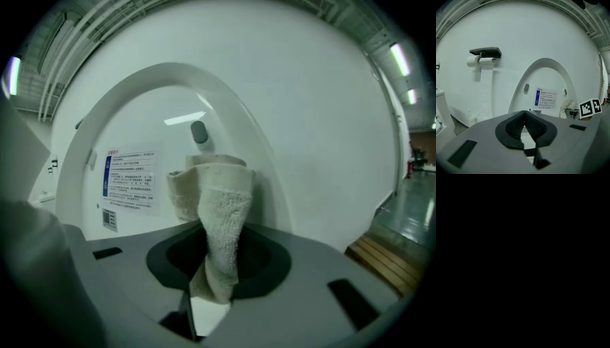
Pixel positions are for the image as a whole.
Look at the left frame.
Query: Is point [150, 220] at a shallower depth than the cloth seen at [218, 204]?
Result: no
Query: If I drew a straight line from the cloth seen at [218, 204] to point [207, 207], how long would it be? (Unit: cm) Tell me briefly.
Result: Point [207, 207] lies at a distance from the cloth seen at [218, 204] of about 1.0 cm.
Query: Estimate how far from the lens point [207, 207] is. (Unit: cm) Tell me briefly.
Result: In this image, the depth of point [207, 207] is roughly 8.1 cm.
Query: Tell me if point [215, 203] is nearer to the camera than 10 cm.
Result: yes
